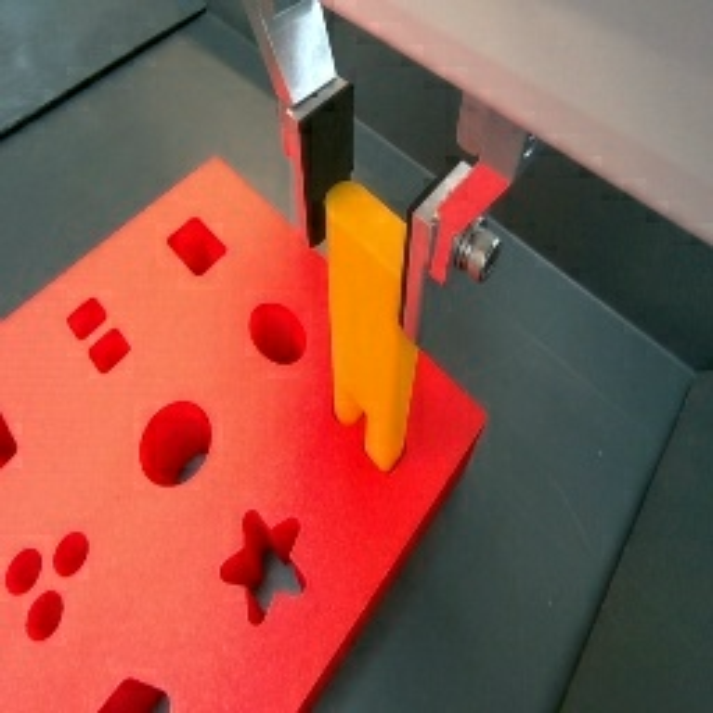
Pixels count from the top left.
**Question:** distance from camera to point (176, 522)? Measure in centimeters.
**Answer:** Looks like 20.5cm.

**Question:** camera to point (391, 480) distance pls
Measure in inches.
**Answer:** 8.5in.

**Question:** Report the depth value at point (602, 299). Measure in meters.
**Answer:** Maybe 0.321m.

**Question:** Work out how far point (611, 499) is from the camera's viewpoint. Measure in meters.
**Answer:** I'd estimate 0.262m.

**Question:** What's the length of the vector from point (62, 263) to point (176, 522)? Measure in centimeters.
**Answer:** 22.0cm

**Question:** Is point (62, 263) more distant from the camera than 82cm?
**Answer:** nope

